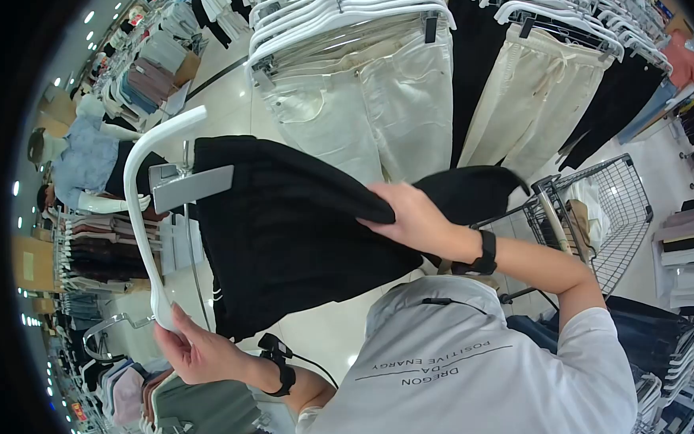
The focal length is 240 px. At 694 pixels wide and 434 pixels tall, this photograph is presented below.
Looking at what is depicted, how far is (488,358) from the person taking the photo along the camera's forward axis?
20.0cm

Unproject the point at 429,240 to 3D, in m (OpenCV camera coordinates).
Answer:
(0.111, 0.031, 0.318)

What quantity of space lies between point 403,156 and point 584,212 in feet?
2.78

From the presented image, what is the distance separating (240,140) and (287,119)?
14.09 inches

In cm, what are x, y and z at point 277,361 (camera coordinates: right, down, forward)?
(-12.3, 23.0, 33.9)

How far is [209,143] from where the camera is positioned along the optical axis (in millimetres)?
128

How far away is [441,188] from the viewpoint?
468 millimetres

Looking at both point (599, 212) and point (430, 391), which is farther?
point (599, 212)

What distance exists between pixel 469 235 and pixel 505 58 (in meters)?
0.41

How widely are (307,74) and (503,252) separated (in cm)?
42.2

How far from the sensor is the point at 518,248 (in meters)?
0.29

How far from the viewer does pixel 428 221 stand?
0.32 metres

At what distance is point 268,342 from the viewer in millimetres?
345

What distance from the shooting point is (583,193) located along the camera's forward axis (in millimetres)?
716

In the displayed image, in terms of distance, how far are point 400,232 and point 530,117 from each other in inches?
23.36

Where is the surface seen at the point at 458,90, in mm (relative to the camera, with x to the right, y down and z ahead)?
(289, -356, 555)

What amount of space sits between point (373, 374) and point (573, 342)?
257 millimetres

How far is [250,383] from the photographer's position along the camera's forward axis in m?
0.25

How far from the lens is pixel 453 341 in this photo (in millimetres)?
262
